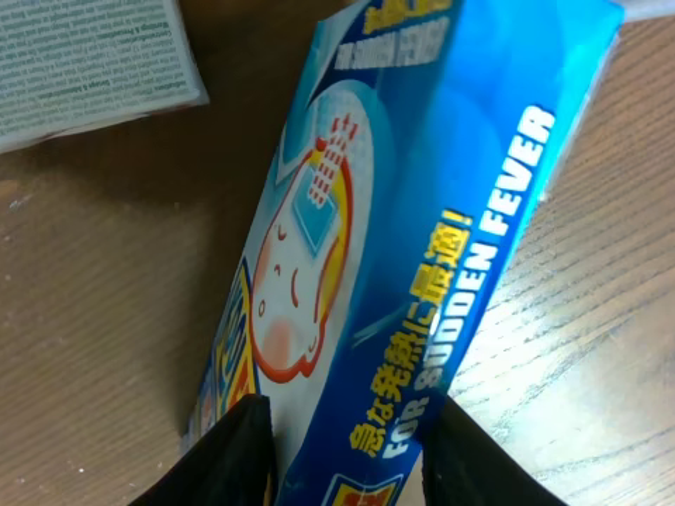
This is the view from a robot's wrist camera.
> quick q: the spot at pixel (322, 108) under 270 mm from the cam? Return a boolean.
True
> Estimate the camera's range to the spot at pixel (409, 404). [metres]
0.073 m.
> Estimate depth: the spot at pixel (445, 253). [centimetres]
6.8 cm.
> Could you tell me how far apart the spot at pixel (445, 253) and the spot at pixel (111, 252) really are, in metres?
0.136 m.
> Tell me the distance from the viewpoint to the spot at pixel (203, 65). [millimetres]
150 mm.
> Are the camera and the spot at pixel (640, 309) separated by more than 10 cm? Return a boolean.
True
